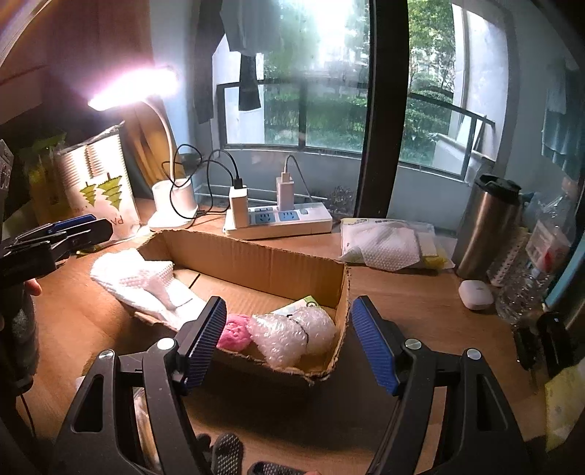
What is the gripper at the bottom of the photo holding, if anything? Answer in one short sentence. The gripper doesn't appear to be holding anything.
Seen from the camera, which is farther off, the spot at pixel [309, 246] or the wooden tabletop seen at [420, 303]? the spot at pixel [309, 246]
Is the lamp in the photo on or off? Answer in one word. On
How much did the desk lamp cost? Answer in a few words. Can't tell from the photo.
